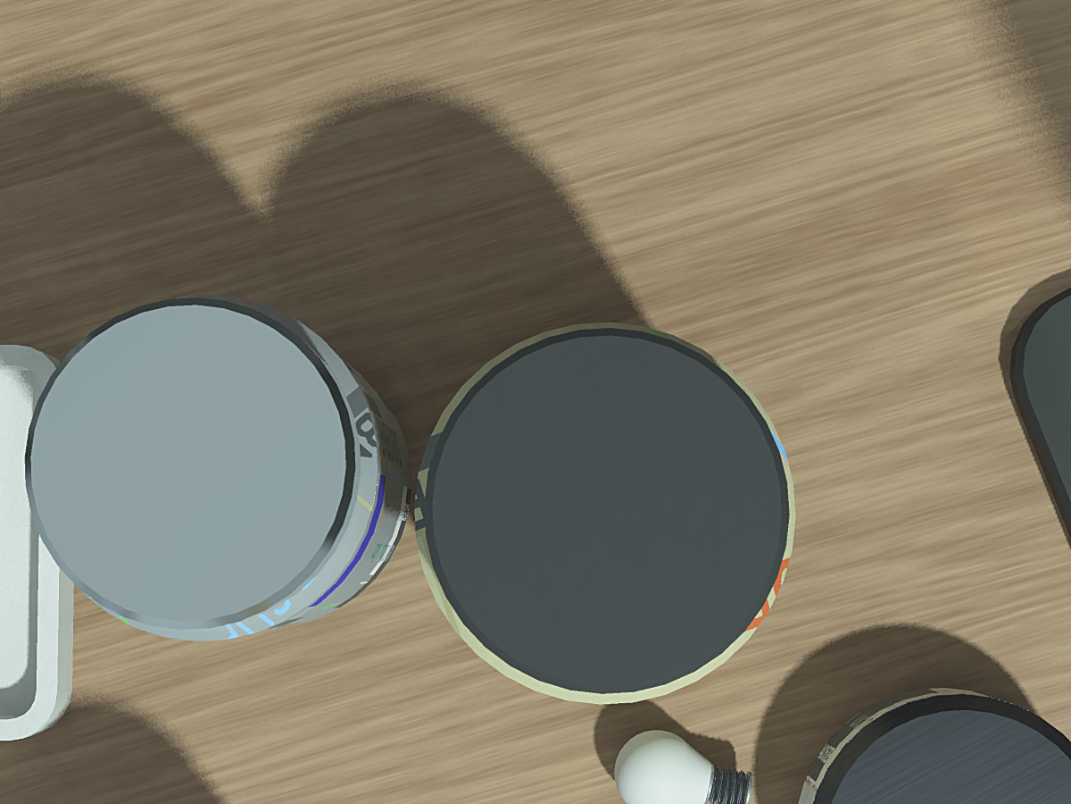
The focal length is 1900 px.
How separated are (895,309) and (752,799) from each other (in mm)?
150

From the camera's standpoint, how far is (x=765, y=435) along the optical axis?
42.5 cm

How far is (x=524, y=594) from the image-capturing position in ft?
1.387

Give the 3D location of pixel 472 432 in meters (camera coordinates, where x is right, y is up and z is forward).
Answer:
(-0.014, -0.007, 0.426)

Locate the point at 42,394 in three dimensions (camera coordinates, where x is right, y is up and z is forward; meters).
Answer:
(-0.113, 0.002, 0.435)

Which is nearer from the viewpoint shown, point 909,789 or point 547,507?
point 547,507

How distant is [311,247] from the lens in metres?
0.567

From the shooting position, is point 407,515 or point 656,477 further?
point 407,515

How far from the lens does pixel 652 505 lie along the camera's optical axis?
42.4 cm

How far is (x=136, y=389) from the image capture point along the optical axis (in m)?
0.433

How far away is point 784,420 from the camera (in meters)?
0.561

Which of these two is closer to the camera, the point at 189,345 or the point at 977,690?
the point at 189,345

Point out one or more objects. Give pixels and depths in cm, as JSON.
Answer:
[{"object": "jar", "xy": [215, 470], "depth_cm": 43.1}]

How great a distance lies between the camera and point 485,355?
22.19 inches

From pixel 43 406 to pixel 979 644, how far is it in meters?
0.280

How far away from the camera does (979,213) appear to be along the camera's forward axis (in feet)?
1.855

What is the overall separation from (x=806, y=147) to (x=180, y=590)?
9.58 inches
